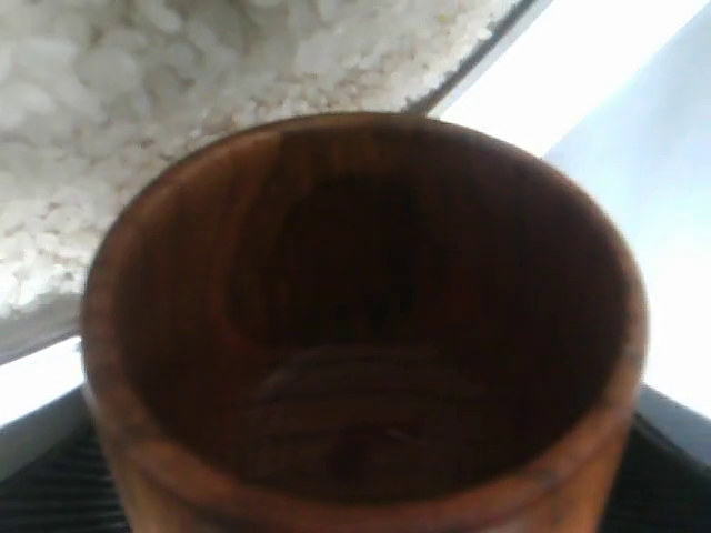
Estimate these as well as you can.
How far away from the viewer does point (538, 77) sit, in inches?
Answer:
9.5 inches
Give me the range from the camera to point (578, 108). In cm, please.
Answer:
32.2 centimeters
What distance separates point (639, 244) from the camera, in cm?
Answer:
44.7 centimeters
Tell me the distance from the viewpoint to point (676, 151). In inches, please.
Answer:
16.9 inches
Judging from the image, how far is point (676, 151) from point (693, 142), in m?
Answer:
0.013 meters
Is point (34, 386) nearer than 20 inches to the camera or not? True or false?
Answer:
true
